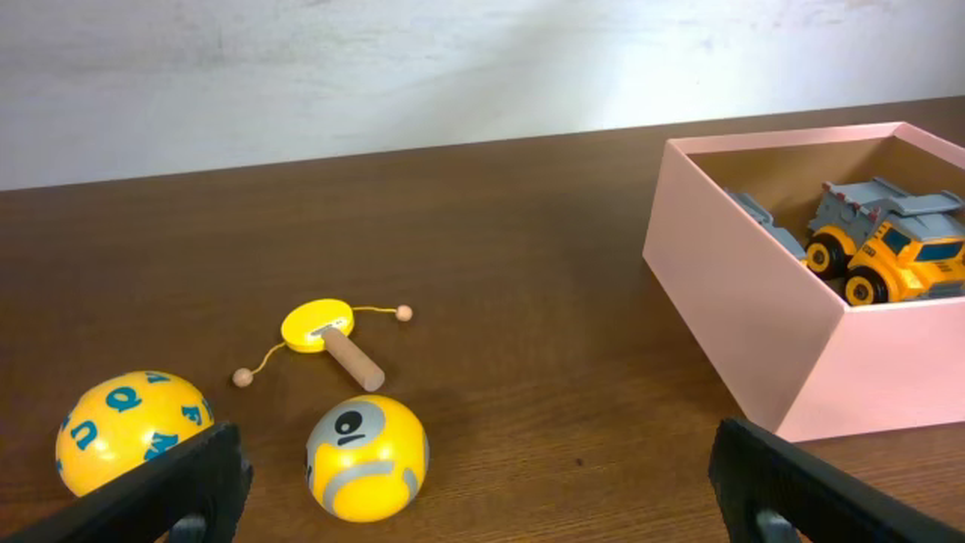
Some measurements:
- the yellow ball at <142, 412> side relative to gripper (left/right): left
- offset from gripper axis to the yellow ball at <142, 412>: left by 0.157 meters / down by 0.084 meters
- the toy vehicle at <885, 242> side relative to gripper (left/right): right
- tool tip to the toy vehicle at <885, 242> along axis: 0.231 meters
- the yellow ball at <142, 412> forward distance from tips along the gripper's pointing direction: 0.101 meters
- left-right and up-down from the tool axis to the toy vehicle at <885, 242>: right by 0.269 meters / down by 0.052 meters
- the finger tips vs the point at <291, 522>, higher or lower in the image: higher
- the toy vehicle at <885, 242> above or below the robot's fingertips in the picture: above
